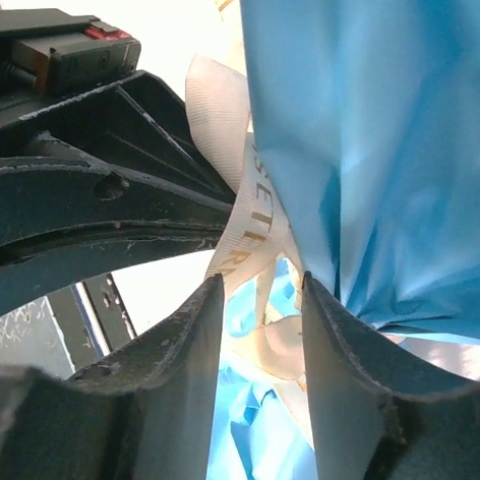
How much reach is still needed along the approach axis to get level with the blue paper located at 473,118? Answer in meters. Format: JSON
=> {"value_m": 0.036}
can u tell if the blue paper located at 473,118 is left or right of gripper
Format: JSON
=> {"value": "right"}
